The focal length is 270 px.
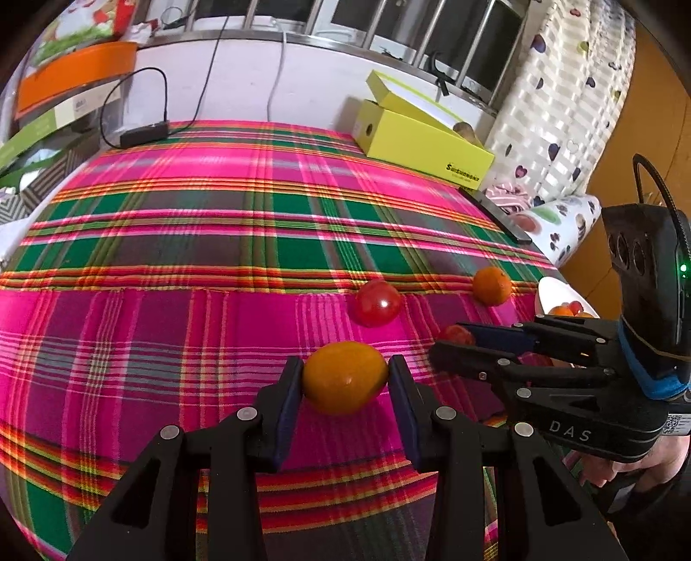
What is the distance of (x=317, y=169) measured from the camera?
0.319 meters

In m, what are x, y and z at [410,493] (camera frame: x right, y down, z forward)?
(0.032, 0.099, 0.101)

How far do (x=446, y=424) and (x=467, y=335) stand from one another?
102 millimetres

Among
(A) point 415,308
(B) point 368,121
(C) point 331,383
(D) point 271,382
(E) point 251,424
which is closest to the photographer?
(E) point 251,424

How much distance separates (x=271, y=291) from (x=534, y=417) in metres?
0.159

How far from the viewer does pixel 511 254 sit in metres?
0.321

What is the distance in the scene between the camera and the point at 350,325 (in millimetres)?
164

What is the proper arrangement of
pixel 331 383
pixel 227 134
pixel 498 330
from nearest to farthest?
pixel 331 383 → pixel 498 330 → pixel 227 134

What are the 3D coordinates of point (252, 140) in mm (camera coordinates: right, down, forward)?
(-149, -248, 360)

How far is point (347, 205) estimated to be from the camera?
10.63 inches

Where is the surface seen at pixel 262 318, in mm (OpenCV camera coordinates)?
(-48, 14, 150)

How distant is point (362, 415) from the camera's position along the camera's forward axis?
0.126 meters

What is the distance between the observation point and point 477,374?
0.410 ft

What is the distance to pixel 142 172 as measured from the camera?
8.81 inches

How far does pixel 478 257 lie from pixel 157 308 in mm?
310

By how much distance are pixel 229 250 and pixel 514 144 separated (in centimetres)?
81.7

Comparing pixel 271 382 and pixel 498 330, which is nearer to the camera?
pixel 271 382

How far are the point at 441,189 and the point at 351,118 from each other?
316 millimetres

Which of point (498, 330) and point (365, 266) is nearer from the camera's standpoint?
point (498, 330)

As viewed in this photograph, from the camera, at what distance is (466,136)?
1.430 ft

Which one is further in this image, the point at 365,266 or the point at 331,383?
the point at 365,266

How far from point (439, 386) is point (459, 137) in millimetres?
461

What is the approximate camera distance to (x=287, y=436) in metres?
0.078
